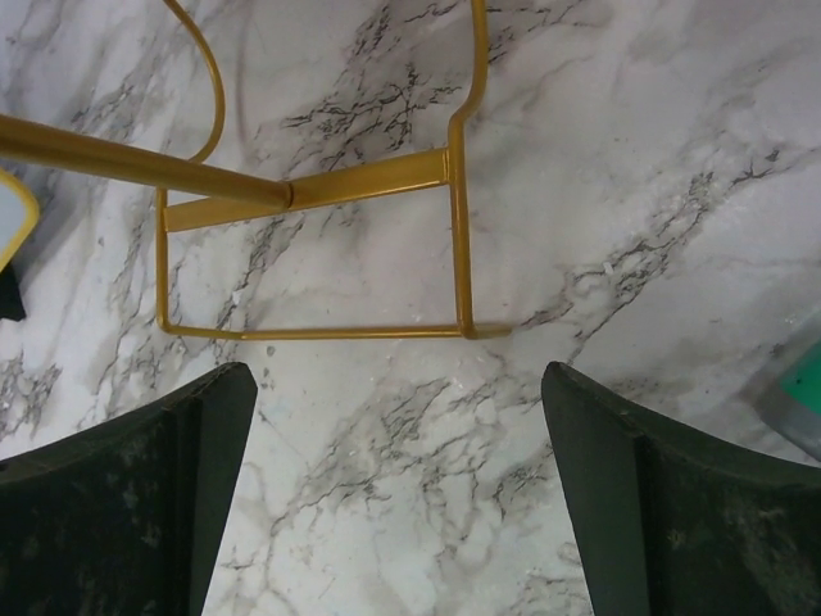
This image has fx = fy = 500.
[INFO] fingertips → the marble: 12.3 centimeters
